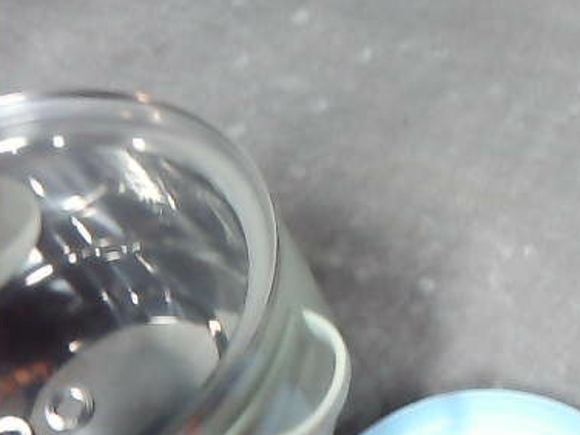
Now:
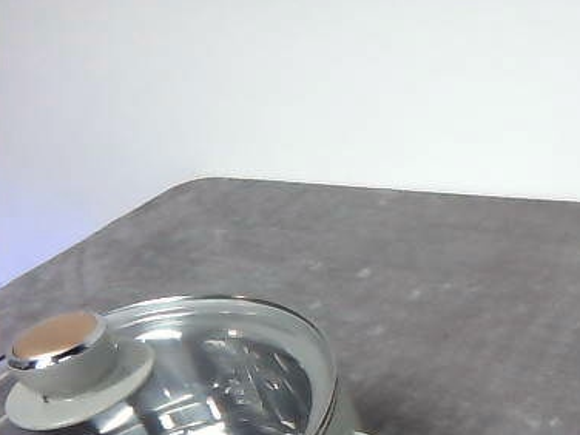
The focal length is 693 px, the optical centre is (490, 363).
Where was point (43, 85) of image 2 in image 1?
out of view
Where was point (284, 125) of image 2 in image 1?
out of view
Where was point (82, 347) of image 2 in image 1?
out of view
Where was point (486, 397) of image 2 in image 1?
[452, 211]
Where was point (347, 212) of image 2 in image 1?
out of view
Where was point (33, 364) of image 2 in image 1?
out of view
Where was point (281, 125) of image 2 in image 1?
out of view
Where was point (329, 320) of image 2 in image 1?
[260, 85]
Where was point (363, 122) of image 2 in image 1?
out of view
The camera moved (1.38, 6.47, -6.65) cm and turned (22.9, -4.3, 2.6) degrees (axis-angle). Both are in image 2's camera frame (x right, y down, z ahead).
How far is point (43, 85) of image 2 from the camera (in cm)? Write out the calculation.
Match in image 1: out of view, so can't triangulate
Estimated depth ≈ 103.0 cm
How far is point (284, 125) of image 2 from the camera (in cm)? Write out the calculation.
Match in image 1: out of view, so can't triangulate
Estimated depth ≈ 92.1 cm
